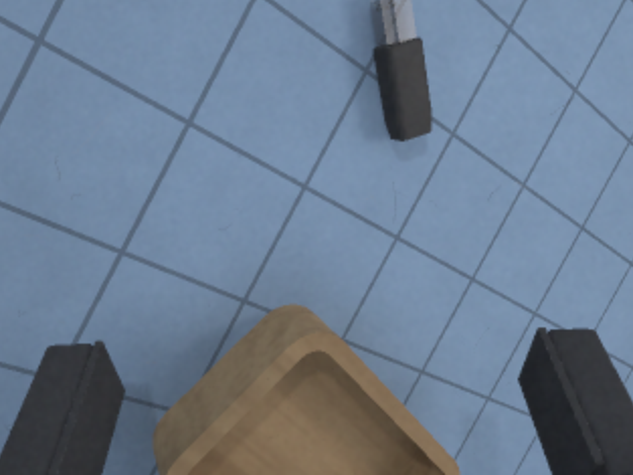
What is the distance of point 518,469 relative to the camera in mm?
279

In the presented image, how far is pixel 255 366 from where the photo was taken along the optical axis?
17.5 cm

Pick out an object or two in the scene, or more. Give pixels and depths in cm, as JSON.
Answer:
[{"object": "tray", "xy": [302, 459], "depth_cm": 21.4}, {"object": "plug", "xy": [401, 67], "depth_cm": 17.7}]

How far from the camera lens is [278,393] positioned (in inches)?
7.91

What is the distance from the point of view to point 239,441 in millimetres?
199

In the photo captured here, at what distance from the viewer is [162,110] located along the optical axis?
0.159 meters

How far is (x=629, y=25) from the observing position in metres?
0.230

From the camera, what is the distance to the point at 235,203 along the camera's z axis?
177 millimetres

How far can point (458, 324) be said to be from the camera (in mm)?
234
